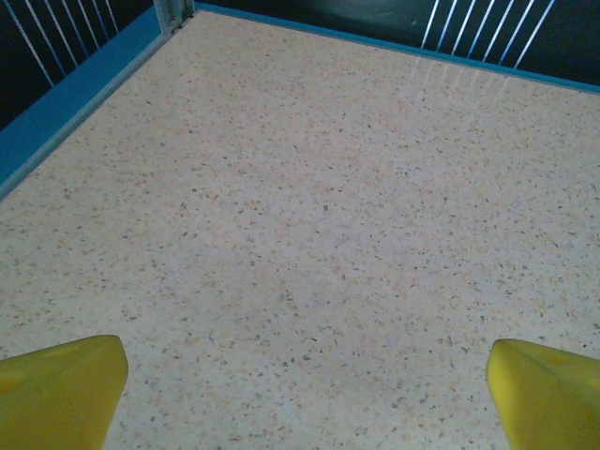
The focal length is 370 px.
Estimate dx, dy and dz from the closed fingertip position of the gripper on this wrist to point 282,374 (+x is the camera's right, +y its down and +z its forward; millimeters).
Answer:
(-11, 48, 107)

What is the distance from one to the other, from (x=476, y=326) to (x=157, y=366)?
189 millimetres

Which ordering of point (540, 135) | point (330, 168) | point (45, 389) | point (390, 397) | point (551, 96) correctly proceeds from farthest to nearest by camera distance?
point (551, 96)
point (540, 135)
point (330, 168)
point (390, 397)
point (45, 389)

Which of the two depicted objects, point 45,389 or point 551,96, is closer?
point 45,389

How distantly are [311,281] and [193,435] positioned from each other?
0.349ft

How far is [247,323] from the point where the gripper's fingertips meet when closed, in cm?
13.0

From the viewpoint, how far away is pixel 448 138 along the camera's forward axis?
327mm

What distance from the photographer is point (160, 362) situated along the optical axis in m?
0.200

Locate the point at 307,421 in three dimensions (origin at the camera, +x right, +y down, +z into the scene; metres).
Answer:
(0.004, 0.102, 0.188)

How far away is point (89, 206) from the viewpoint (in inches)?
10.21

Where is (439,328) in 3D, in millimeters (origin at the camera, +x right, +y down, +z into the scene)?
(85, 63, 221)

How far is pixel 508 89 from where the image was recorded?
1.243 ft

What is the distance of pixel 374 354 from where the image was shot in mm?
210

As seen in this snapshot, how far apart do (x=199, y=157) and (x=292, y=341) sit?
0.167m

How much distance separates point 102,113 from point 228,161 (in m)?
0.129

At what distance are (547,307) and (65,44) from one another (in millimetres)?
467

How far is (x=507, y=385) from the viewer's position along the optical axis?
85mm

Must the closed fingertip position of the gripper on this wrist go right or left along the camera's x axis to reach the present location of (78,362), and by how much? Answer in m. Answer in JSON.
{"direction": "left", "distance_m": 0.048}

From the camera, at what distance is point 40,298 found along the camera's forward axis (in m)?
0.218

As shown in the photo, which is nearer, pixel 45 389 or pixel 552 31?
pixel 45 389

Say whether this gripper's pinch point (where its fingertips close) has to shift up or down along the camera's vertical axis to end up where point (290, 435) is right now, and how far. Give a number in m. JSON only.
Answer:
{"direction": "down", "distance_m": 0.073}

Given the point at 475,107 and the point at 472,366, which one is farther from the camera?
the point at 475,107

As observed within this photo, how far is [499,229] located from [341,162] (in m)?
0.130

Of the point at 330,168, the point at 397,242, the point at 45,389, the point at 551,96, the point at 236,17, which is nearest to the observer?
the point at 45,389

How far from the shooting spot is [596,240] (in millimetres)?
268

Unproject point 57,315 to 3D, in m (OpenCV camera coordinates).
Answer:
(-0.143, 0.054, 0.212)

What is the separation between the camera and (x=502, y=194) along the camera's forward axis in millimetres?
289
